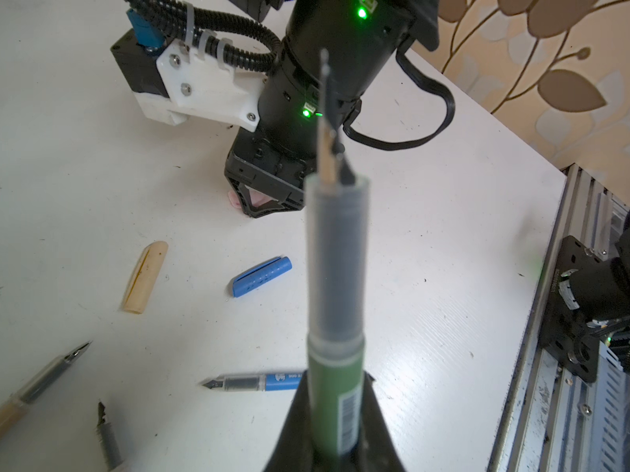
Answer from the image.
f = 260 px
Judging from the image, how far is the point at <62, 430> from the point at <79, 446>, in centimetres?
~1.5 cm

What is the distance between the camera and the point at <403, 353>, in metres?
The point at <403, 353> sits about 0.256 m away.

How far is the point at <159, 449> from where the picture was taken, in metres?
I'd estimate 0.193 m.

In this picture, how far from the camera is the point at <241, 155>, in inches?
Roughly 7.0 in.

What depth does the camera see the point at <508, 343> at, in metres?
0.286 m.

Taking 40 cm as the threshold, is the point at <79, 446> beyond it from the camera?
Nope

